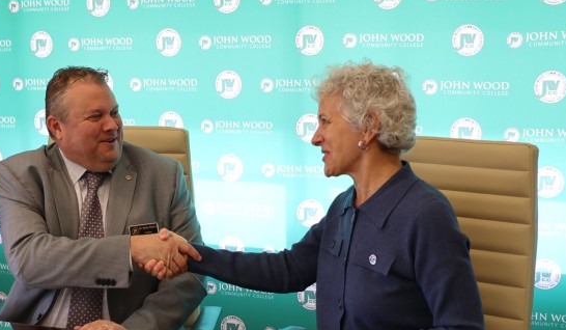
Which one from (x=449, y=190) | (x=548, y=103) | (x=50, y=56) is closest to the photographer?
(x=449, y=190)

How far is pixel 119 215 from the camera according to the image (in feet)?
8.29

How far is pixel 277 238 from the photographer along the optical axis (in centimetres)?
395

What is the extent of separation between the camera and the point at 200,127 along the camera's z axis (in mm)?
3985

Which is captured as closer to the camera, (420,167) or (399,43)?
(420,167)

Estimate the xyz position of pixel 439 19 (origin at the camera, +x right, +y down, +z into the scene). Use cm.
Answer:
(69, -65, 358)

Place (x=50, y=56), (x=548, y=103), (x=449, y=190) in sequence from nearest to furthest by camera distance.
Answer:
(x=449, y=190)
(x=548, y=103)
(x=50, y=56)

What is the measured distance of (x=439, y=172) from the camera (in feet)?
8.09

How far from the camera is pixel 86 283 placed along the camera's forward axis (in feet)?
7.66

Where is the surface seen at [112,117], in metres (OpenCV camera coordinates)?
(-0.55, -0.15, 2.54)

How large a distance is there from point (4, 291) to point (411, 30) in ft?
8.69

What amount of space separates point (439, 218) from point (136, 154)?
110 cm

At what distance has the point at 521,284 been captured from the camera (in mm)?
2315

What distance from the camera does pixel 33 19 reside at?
4.20 m

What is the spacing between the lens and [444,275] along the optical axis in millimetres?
1954

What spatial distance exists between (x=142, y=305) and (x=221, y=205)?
1512 mm

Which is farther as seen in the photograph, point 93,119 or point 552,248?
point 552,248

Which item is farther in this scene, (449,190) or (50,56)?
(50,56)

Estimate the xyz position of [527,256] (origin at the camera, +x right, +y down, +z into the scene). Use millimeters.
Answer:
(701, 264, 2306)

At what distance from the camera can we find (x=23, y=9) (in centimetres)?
421

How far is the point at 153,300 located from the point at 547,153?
6.31ft

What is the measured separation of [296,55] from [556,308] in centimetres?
165

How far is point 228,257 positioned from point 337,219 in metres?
0.37
